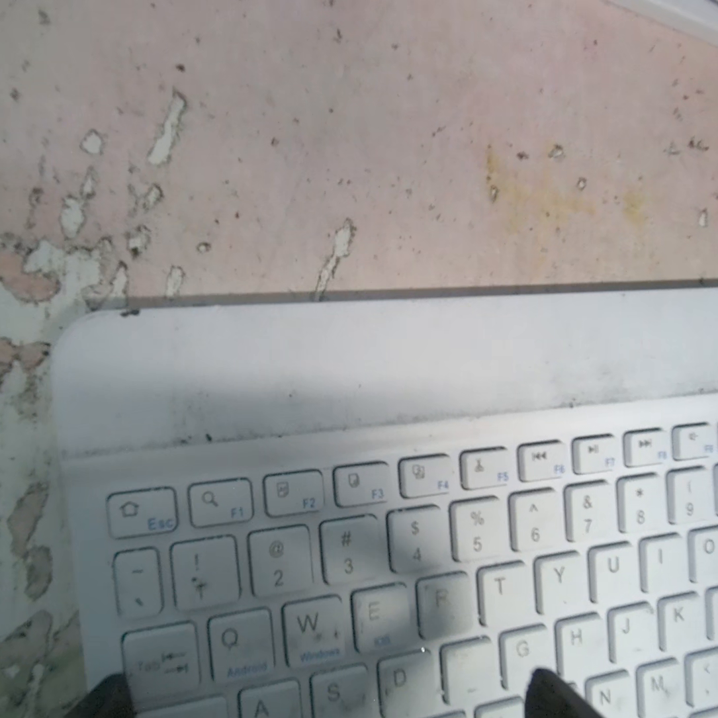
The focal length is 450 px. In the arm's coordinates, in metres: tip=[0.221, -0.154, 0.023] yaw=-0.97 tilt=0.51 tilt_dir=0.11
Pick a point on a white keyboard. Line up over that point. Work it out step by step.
White keyboard: at (332, 588)
Going straight down, the gripper lands at: (331, 658)
Error right in the picture ~ 0.000 m
Error up in the picture ~ 0.013 m
Picture right, in the arm's axes = (cos(yaw), sin(yaw)) = (cos(-0.97), sin(-0.97)) = (0.565, -0.825)
Picture up, in the arm's axes = (-sin(yaw), cos(yaw)) = (0.825, 0.565)
Move = error right * picture right + error up * picture up = 0.000 * (0.565, -0.825) + 0.013 * (0.825, 0.565) = (0.011, 0.007) m
Target = tip + move = (0.221, -0.154) + (0.011, 0.007) = (0.232, -0.147) m
Length of the move = sqrt(0.011**2 + 0.007**2) = 0.013 m
Lined up to begin with (within 0.02 m)? 0.013 < 0.02, so yes
